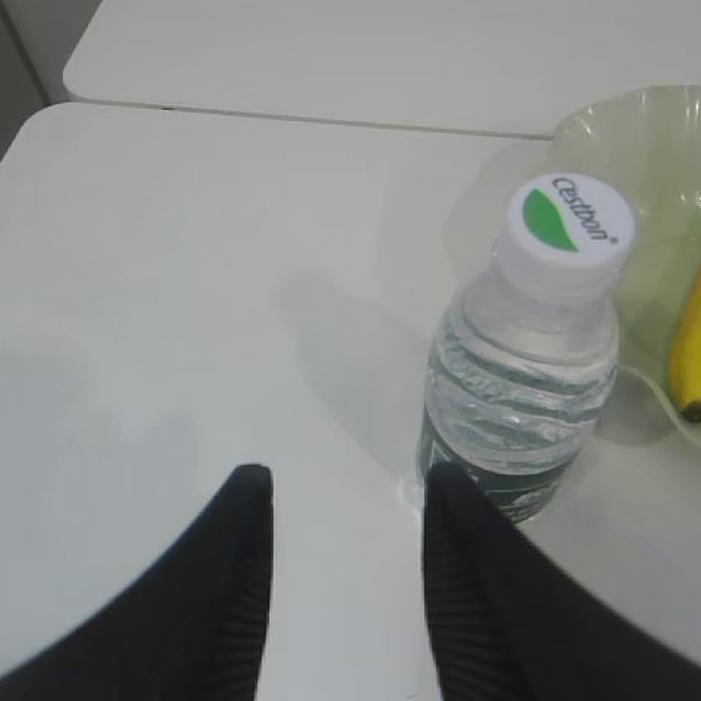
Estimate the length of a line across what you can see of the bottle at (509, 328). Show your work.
Physical span ≈ 5.3 cm
Edges: (452, 301), (614, 379)
Span in pixels = √((614 − 452)² + (379 − 301)²) = 180 px
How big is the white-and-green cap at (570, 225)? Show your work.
Physical span ≈ 3.3 cm
Edges: (545, 298), (588, 177)
Span in pixels = √((588 − 545)² + (298 − 177)²) = 128 px
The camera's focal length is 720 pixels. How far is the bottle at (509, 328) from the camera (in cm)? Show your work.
Depth = focal length × physical span ÷ span in pixels = 720 × 5.3 ÷ 180 = 21.2 cm
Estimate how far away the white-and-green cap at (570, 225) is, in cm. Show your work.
Depth = focal length × physical span ÷ span in pixels = 720 × 3.3 ÷ 128 = 18.6 cm
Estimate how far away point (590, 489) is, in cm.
32.0
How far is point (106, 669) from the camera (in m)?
0.064
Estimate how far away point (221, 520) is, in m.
0.096
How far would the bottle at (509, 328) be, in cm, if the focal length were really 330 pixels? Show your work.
Depth = focal length × physical span ÷ span in pixels = 330 × 5.3 ÷ 180 = 9.7 cm
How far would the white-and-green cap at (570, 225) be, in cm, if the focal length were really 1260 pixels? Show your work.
Depth = focal length × physical span ÷ span in pixels = 1260 × 3.3 ÷ 128 = 32.5 cm
